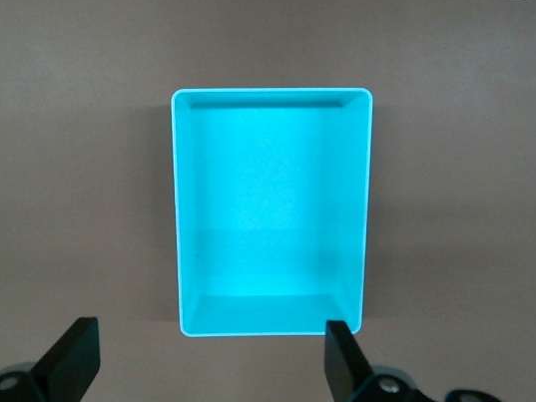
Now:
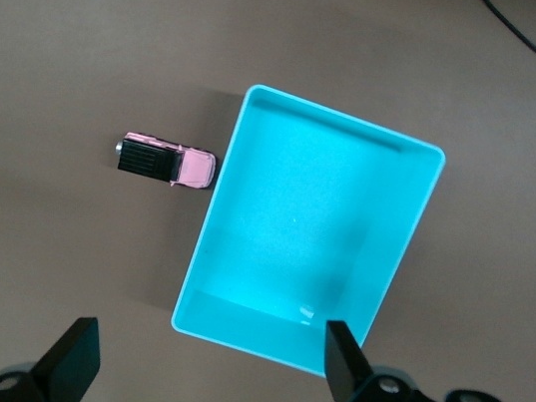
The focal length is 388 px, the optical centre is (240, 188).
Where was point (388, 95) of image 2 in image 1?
[332, 61]
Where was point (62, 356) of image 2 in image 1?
on the gripper
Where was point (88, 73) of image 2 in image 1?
[53, 117]
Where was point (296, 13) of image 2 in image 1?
[226, 10]
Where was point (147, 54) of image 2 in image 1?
[101, 86]
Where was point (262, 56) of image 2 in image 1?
[205, 58]
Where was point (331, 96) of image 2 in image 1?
[280, 76]
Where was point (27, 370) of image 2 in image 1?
on the gripper
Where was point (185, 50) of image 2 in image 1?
[134, 72]
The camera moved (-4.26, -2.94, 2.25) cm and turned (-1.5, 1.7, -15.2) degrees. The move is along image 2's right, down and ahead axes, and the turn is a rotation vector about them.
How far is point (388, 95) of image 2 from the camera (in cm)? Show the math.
Match in image 1: (332, 61)
Lens distortion: small
Without the rotation = (332, 61) rotated by (1.5, -1.7, 15.2) degrees = (352, 78)
Disparity in x = 352 - 388 = -36 px
Pixels from centre = 352 - 240 = 112 px
Depth = (focal length * move right - pixels from centre * move ahead) / disparity = (388 * (-4.26) - 112 * 2.25) / (-36) = (-1652.88 - 252) / (-36) = -1904.88 / (-36) = 52.9 cm
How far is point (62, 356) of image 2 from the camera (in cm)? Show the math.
Match in image 1: it moves with the camera, so can't triangulate
Estimated depth ≈ 12.1 cm
